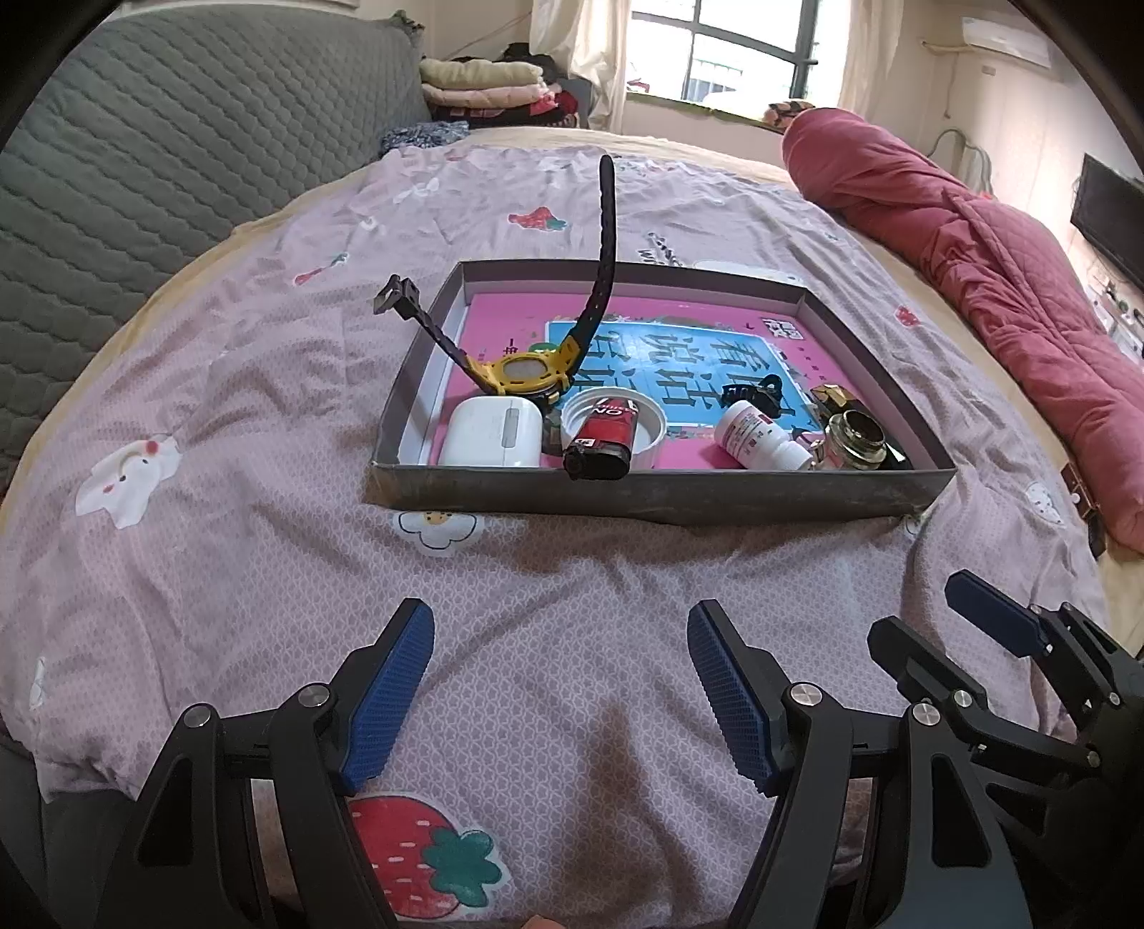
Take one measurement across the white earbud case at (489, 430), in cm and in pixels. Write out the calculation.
Real span ~ 4.2 cm
Endpoints: (447, 430), (541, 432)
Apparent span = sqrt((541 - 447)**2 + (432 - 430)**2) = 94 px
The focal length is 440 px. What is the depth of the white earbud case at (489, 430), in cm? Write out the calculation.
Distance from the camera = focal length * real span / apparent span = 440 * 4.2 / 94 = 19.7 cm
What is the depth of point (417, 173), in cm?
59.3
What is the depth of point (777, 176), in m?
1.078
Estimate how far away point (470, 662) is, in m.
0.151
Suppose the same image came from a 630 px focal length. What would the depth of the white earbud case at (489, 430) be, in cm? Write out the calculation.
Distance from the camera = focal length * real span / apparent span = 630 * 4.2 / 94 = 28.1 cm
